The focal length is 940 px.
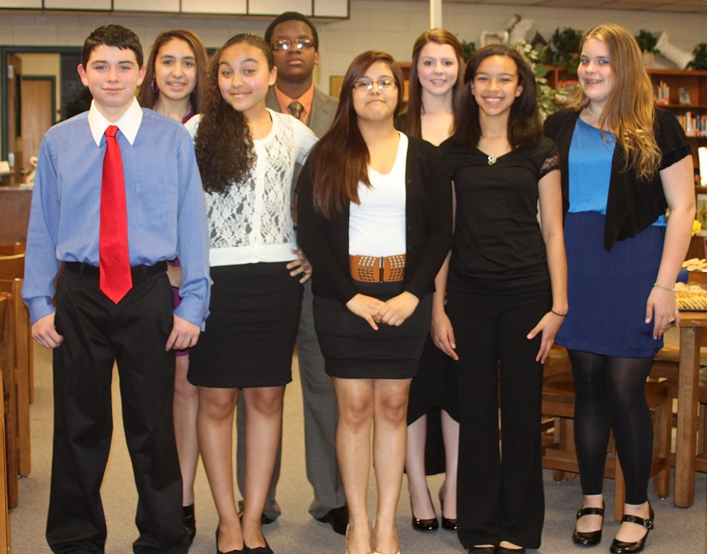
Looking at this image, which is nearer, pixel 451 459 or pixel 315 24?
pixel 451 459

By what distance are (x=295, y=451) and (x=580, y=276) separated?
1.81 meters

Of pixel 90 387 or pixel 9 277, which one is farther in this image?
pixel 9 277

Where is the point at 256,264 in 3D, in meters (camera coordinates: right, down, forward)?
(-0.29, -0.04, 2.82)

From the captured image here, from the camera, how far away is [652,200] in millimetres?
3007

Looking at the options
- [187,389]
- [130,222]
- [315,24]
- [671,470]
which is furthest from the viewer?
[315,24]

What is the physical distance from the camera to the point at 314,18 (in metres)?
10.1

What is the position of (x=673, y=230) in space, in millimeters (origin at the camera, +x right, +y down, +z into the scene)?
(1013, -149, 2971)

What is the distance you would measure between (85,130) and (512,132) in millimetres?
1282

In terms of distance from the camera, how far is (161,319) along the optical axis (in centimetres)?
265

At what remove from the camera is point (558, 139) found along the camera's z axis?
10.2 ft

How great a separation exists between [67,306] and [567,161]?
1619mm

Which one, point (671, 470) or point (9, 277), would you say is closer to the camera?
point (671, 470)

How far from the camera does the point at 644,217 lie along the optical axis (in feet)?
9.83

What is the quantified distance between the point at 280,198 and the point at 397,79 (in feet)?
1.68

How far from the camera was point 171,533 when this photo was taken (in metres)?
2.77

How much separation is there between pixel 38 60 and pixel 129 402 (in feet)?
43.0

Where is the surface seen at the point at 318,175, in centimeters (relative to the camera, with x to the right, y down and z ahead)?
(-11, -30, 281)

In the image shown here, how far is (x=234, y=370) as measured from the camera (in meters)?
2.83

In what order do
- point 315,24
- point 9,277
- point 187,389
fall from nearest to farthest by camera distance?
point 187,389, point 9,277, point 315,24

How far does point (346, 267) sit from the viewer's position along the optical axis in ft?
9.29

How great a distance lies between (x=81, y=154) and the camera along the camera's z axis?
8.59 ft

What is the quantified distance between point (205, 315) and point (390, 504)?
848 mm
